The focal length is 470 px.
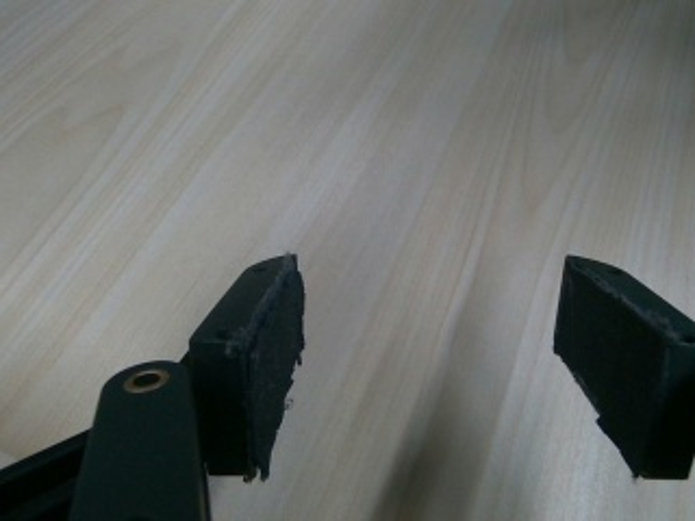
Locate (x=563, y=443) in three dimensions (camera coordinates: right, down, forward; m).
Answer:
(0.061, 0.052, 0.128)

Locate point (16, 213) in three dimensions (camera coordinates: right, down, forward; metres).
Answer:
(-0.118, -0.017, 0.179)

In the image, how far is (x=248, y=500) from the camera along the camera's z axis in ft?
0.421

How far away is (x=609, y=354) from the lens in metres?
0.080

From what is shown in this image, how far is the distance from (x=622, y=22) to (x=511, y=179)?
4.44 inches

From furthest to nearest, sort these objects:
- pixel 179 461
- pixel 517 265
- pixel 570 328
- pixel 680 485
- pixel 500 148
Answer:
pixel 500 148
pixel 517 265
pixel 680 485
pixel 570 328
pixel 179 461

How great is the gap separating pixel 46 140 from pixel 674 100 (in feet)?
0.839

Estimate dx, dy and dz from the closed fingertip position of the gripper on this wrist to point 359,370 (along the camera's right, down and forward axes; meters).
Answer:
(-0.016, 0.026, 0.030)

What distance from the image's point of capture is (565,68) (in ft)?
0.649

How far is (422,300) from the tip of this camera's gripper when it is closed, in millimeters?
40

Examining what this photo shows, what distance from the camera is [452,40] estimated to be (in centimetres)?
21.0

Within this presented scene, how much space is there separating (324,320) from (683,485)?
0.110 m

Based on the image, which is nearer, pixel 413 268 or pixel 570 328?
pixel 570 328

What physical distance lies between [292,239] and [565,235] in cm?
9.6

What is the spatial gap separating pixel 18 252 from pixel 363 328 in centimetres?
12.2

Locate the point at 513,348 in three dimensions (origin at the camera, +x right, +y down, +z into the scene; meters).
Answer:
(0.052, 0.027, 0.142)

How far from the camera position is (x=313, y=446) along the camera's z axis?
13.3 centimetres

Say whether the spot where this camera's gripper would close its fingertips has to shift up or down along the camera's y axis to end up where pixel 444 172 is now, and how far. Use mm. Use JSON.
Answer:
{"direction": "up", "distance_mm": 41}

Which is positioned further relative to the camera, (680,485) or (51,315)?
(51,315)

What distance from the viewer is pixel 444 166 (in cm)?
17.7

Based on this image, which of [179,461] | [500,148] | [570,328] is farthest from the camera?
[500,148]

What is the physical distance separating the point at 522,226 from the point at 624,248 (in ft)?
0.117

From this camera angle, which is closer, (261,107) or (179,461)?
(179,461)

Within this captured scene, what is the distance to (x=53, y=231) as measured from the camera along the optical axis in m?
0.174

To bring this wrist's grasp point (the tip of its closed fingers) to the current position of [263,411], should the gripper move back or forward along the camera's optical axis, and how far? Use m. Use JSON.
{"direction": "back", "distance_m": 0.034}

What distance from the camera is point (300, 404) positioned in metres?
0.139

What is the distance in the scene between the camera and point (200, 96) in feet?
0.662
